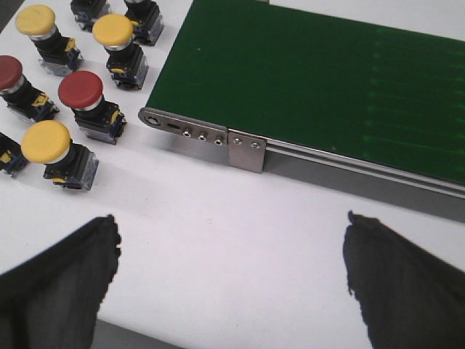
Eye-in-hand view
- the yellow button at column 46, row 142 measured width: 1.5 inches
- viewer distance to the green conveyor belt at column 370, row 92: 12.2 inches
